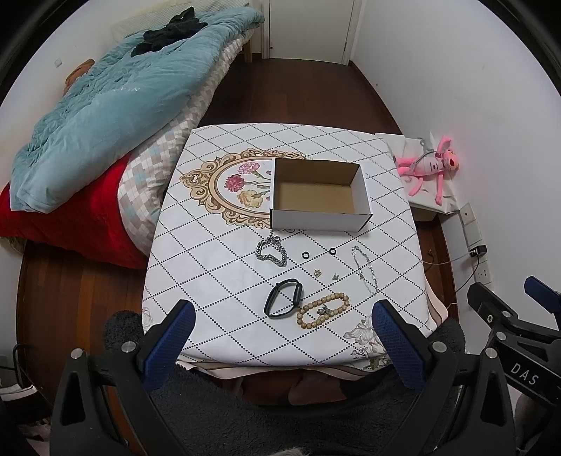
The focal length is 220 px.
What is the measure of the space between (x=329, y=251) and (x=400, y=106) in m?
1.33

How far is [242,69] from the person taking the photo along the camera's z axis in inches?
61.79

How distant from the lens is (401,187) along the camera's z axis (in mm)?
475

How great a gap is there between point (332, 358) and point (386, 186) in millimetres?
401

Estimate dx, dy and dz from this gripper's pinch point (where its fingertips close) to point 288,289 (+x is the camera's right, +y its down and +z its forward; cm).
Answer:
(1.1, 5.4, 23.9)

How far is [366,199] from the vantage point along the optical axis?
14.79 inches

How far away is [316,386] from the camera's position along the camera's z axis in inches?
20.07

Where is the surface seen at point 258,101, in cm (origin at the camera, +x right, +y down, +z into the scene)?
(-17.0, -96.9, 130.4)

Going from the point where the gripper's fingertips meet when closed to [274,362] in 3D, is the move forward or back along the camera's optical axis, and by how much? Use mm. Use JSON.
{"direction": "forward", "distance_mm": 189}

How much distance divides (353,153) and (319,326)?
0.42 metres

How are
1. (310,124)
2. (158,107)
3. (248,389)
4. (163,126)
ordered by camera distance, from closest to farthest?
(158,107) < (163,126) < (248,389) < (310,124)

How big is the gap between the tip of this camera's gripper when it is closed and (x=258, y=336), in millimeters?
244

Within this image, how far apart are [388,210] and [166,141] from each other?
60.4cm

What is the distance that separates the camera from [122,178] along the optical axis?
402 mm

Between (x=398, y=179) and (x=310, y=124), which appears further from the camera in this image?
(x=310, y=124)

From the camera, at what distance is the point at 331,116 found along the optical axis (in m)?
1.27

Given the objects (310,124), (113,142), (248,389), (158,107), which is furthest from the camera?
(310,124)

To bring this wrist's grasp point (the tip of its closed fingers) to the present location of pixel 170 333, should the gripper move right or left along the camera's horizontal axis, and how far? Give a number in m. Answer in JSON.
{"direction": "left", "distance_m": 0.050}

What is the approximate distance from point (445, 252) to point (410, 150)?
1.745ft

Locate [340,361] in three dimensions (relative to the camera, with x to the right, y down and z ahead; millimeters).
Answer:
(103, 216, 324)

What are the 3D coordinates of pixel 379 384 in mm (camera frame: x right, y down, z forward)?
(189, 283, 314)

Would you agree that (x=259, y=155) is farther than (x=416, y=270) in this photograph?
Yes

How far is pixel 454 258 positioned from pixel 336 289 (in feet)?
2.62

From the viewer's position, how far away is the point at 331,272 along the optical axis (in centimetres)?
38.4

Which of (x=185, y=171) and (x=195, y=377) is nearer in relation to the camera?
(x=195, y=377)

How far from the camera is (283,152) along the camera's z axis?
0.50 m

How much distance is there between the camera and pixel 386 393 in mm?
269
